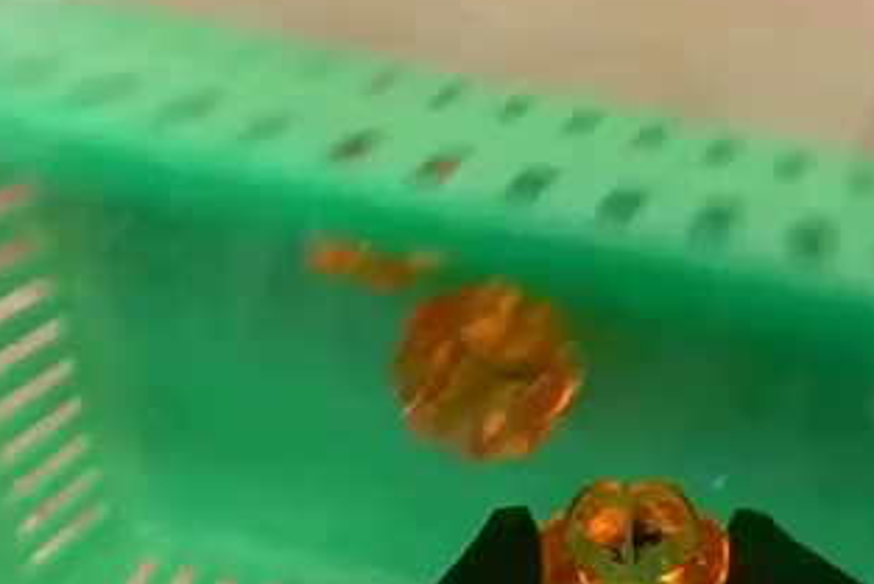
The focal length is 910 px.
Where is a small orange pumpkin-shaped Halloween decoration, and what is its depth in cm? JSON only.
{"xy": [484, 364], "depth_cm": 11.6}
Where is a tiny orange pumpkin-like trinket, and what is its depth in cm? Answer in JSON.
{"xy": [635, 549], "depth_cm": 9.8}
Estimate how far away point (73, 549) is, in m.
0.14
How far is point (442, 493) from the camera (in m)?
0.14
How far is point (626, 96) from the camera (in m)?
0.10
